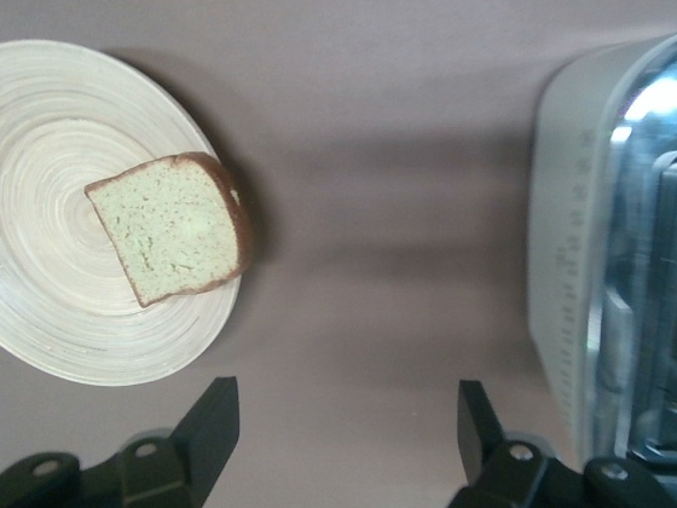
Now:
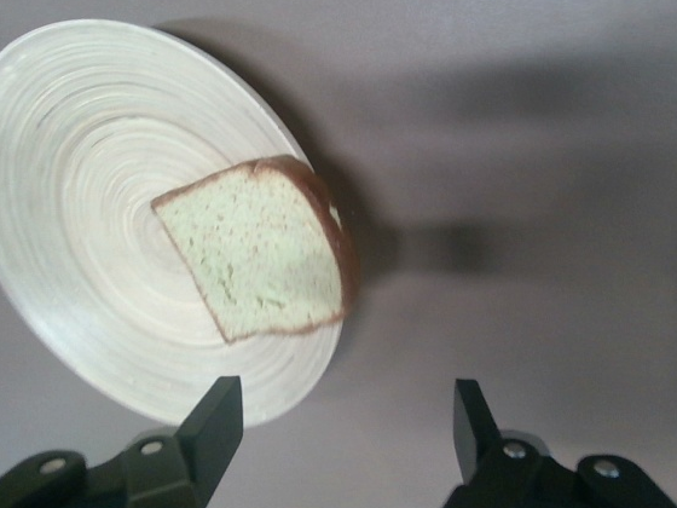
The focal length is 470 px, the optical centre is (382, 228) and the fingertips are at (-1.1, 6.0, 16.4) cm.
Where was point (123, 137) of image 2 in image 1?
[64, 134]
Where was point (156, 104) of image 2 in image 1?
[96, 109]
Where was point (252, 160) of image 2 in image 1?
[173, 154]
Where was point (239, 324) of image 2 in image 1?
[155, 288]
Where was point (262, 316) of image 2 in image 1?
[175, 279]
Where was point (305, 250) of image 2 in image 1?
[211, 222]
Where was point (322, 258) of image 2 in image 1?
[224, 227]
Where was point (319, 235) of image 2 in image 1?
[222, 209]
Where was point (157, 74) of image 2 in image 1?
[101, 86]
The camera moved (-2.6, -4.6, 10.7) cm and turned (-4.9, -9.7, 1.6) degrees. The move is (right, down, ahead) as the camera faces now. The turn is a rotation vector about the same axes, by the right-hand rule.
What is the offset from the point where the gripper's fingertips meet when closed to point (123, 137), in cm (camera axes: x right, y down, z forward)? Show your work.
Same point in image 1: (64, 134)
Lens distortion: small, but the shift is too small to rely on once the turn is undone
Depth ≈ 32.4 cm
Right of the camera ≈ -18.1 cm
Down from the camera ≈ -6.3 cm
From the fingertips = (right, down, depth) - fingertips = (-18.1, -6.3, 32.4) - (-1.1, 6.0, 16.4) = (-17.0, -12.3, 16.0) cm
Is that point where the fingertips would close? no
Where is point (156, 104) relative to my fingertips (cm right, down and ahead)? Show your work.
Same point in image 1: (96, 109)
Lens distortion: small, but the shift is too small to rely on once the turn is undone
Depth ≈ 30.0 cm
Right of the camera ≈ -14.6 cm
Down from the camera ≈ -8.0 cm
From the fingertips = (right, down, depth) - fingertips = (-14.6, -8.0, 30.0) - (-1.1, 6.0, 16.4) = (-13.5, -14.0, 13.6) cm
Is that point where the fingertips would close? no
